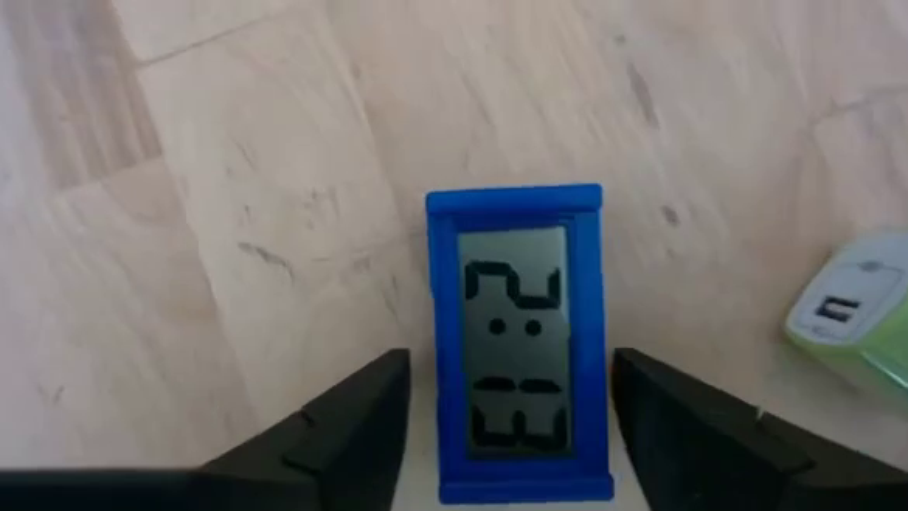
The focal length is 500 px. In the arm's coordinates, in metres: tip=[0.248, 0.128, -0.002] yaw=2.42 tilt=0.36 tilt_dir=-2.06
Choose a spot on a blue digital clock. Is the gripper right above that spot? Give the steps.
Blue digital clock: pixel (514, 342)
Going straight down, the gripper lands at: (510, 364)
Error right in the picture ≈ 0.000 m
Error up in the picture ≈ 0.007 m
Picture right, in the arm's axes = (cos(yaw), sin(yaw)) = (cos(2.42), sin(2.42)) = (-0.751, 0.661)
Picture up, in the arm's axes = (-sin(yaw), cos(yaw)) = (-0.661, -0.751)
Move = error right × picture right + error up × picture up = 0.000 × (-0.751, 0.661) + 0.007 × (-0.661, -0.751) = (-0.005, -0.005) m
Goal = tip + move = (0.248, 0.128) + (-0.005, -0.005) = (0.243, 0.123) m
Distance to move = √((-0.005)² + (-0.005)²) = 0.007 m
Lined up (within 0.02 m)? 0.007 < 0.02, so yes
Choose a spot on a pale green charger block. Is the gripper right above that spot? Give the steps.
Pale green charger block: pixel (877, 319)
Going straight down, the gripper lands at: (510, 364)
Error right in the picture ≈ 0.064 m
Error up in the picture ≈ 0.012 m
Picture right, in the arm's axes = (cos(yaw), sin(yaw)) = (cos(2.42), sin(2.42)) = (-0.751, 0.661)
Picture up, in the arm's axes = (-sin(yaw), cos(yaw)) = (-0.661, -0.751)
Move = error right × picture right + error up × picture up = 0.064 × (-0.751, 0.661) + 0.012 × (-0.661, -0.751) = (-0.056, 0.033) m
Goal = tip + move = (0.248, 0.128) + (-0.056, 0.033) = (0.192, 0.161) m
Distance to move = √((-0.056)² + 0.033²) = 0.065 m
Lined up (within 0.02 m)? 0.065 ≥ 0.02, so no
